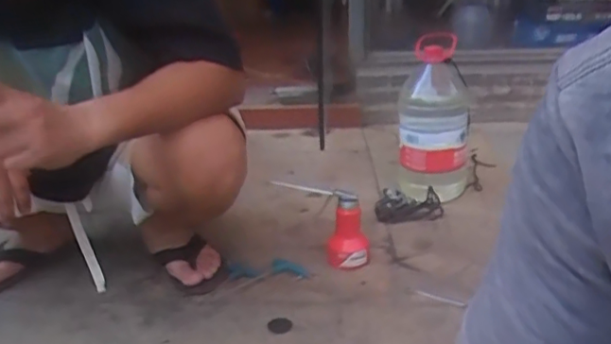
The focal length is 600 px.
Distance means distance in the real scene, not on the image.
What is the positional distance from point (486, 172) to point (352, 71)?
0.603 metres

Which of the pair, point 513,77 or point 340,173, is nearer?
point 340,173

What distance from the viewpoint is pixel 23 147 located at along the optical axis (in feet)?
2.016

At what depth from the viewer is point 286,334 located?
0.918 meters

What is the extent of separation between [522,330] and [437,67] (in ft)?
3.573

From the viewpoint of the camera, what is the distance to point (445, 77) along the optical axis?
1322 millimetres

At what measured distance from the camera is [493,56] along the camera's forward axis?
1.844m

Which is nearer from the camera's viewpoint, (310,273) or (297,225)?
(310,273)

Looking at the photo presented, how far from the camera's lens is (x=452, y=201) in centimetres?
130.6

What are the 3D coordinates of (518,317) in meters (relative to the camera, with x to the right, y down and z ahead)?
(0.104, 0.071, 0.294)

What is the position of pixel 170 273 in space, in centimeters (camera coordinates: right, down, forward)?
(-23.4, 17.7, 104.8)

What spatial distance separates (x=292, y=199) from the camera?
1.303m

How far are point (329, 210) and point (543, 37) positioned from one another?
3.847 ft

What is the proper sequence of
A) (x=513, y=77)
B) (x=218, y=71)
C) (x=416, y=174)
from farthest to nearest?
(x=513, y=77)
(x=416, y=174)
(x=218, y=71)

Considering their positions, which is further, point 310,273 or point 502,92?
point 502,92

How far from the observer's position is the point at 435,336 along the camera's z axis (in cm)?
90.4

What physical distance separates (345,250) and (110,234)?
0.484 meters

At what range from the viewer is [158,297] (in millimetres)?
1001

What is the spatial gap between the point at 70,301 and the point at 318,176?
0.695m

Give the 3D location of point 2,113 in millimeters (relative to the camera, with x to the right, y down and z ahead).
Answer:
(-288, -55, 572)

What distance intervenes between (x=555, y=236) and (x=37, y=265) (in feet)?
3.220

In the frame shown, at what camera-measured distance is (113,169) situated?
0.923 m

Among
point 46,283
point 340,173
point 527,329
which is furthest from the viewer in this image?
point 340,173
